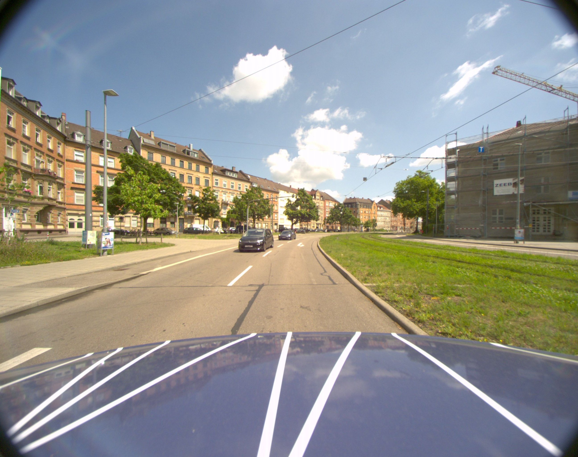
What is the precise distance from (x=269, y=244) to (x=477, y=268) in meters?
11.6

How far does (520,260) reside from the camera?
32.2 feet

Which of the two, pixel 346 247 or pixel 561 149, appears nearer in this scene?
pixel 346 247

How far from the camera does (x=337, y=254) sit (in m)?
11.8

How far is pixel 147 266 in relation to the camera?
966 cm

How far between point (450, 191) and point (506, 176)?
5.94m

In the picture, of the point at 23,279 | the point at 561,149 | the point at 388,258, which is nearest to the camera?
the point at 23,279

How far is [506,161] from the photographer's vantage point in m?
25.8

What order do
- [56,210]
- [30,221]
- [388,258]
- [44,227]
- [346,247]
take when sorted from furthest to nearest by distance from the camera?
[56,210]
[44,227]
[30,221]
[346,247]
[388,258]

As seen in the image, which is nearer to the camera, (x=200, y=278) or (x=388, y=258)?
(x=200, y=278)

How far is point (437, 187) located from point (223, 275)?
59.6 m

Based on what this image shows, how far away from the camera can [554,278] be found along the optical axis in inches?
243

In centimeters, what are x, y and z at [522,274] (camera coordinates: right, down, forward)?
(764, 143, 668)

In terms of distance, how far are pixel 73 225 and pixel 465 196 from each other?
60808 mm

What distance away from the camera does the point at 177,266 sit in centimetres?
958

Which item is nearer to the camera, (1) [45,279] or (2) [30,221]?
(1) [45,279]

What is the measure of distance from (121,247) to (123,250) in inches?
85.4

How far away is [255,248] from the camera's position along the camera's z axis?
13.3m

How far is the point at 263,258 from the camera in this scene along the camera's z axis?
1149 centimetres

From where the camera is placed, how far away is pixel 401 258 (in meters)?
9.49

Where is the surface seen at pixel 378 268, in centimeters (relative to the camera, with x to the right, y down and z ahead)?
(322, 136, 738)

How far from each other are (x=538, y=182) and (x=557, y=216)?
4524 mm

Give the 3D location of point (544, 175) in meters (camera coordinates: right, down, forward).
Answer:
(29.89, -6.46, 23.84)
